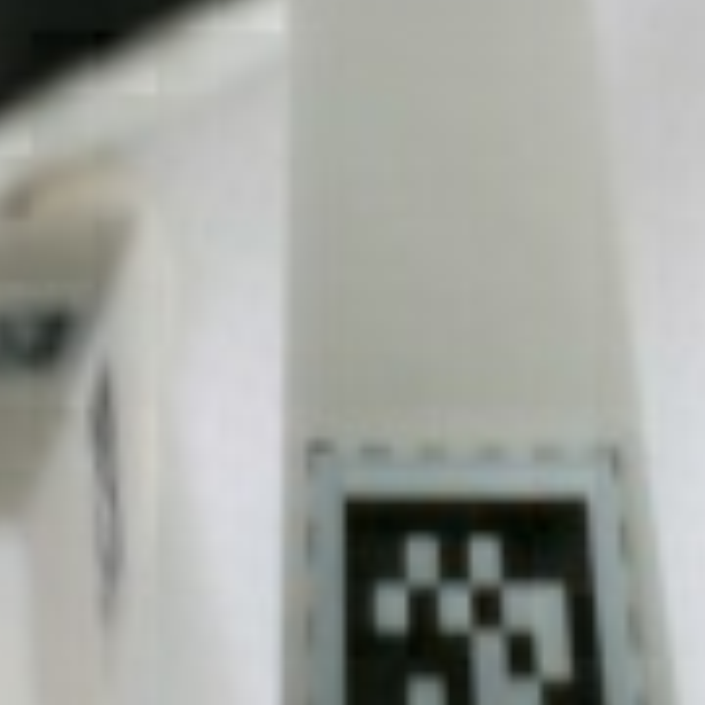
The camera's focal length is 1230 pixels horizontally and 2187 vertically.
farther from viewpoint the spot at [638, 82] vs the spot at [129, 552]: The spot at [638, 82].
farther from viewpoint the spot at [238, 285] vs the spot at [3, 654]: The spot at [238, 285].
farther from viewpoint the spot at [223, 27] vs the spot at [11, 489]: The spot at [223, 27].
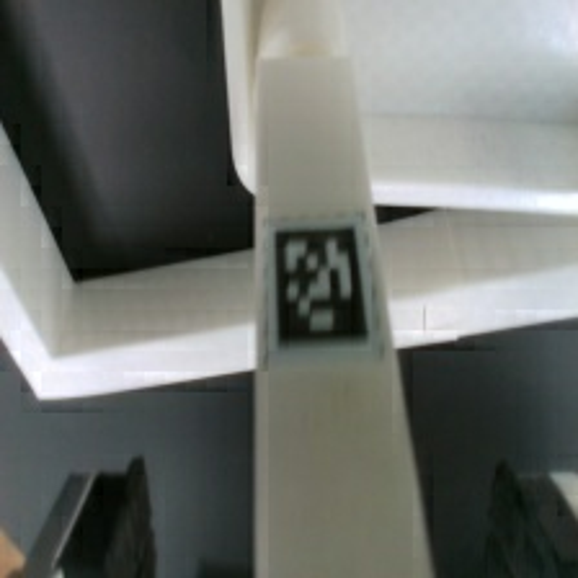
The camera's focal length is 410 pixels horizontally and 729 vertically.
farther from viewpoint the spot at [251, 264] vs the spot at [558, 60]: The spot at [251, 264].
farther from viewpoint the spot at [210, 362] vs the spot at [68, 83]: The spot at [210, 362].
farther from viewpoint the spot at [429, 109] vs the spot at [24, 434]: The spot at [24, 434].
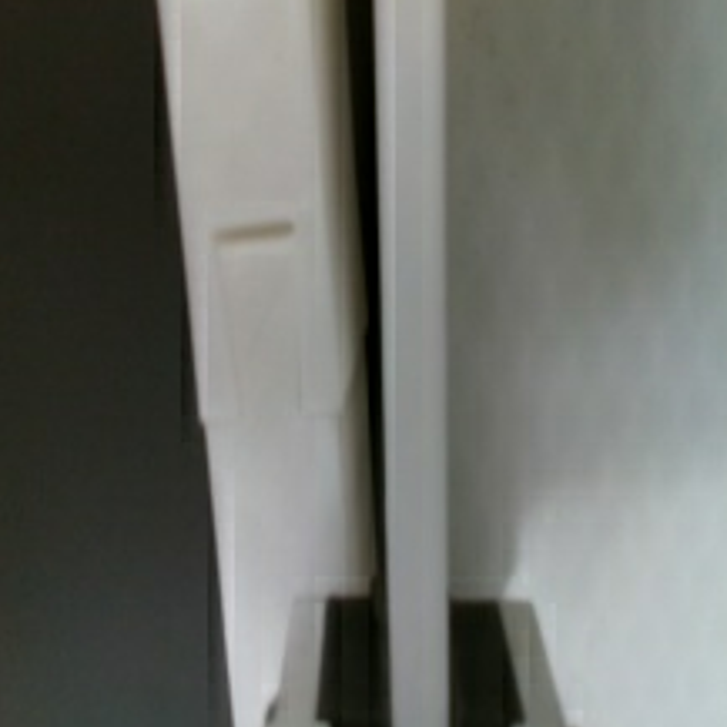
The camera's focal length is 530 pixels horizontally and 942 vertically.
farther from viewpoint the spot at [346, 510] vs the spot at [48, 353]: The spot at [48, 353].
